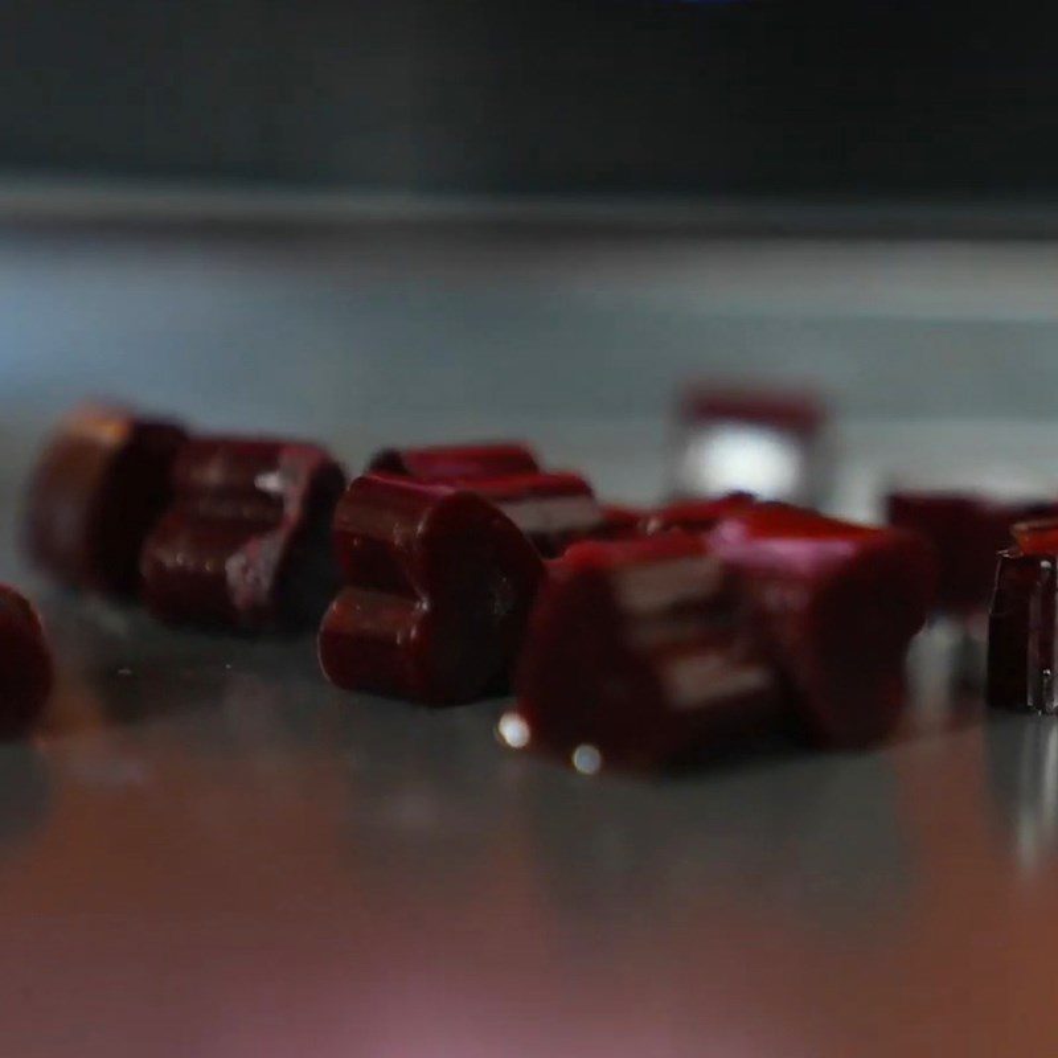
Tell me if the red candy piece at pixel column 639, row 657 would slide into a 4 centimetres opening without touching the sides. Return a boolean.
true

